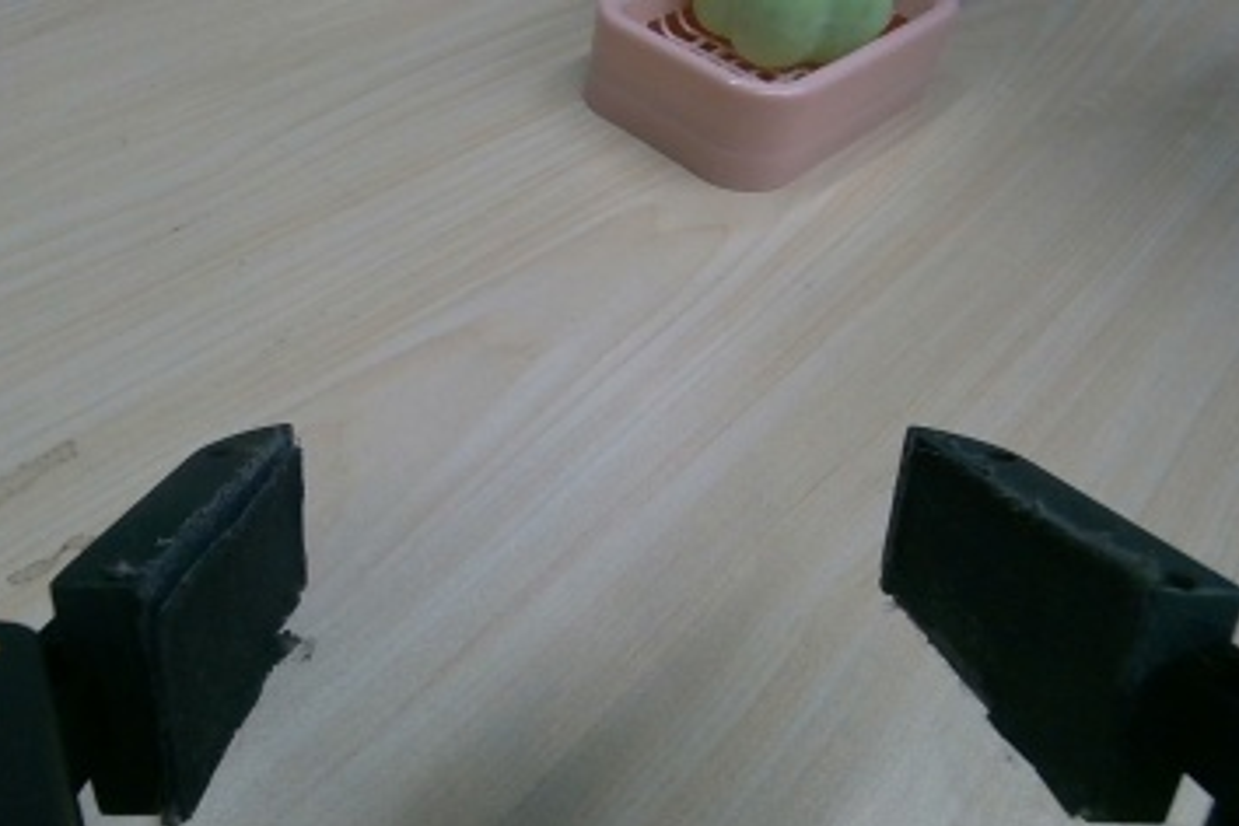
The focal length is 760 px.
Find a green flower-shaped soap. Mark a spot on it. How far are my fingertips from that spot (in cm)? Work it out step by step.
Where the fingertips would meet: pixel (597, 463), depth ≈ 11.2 cm
Green flower-shaped soap: pixel (820, 40), depth ≈ 24.6 cm
Forward = object depth − fingertip depth = 24.6 − 11.2 = 13.4 cm
Right of the fingertips ≈ 8.6 cm
Down from the fingertips ≈ -13.1 cm
Total distance = √(forward² + right² + down²) = √(13.4² + 8.6² + (-13.1)²) = 20.6 cm
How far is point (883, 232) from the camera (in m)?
0.241
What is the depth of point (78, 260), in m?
0.215
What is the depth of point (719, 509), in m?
0.175
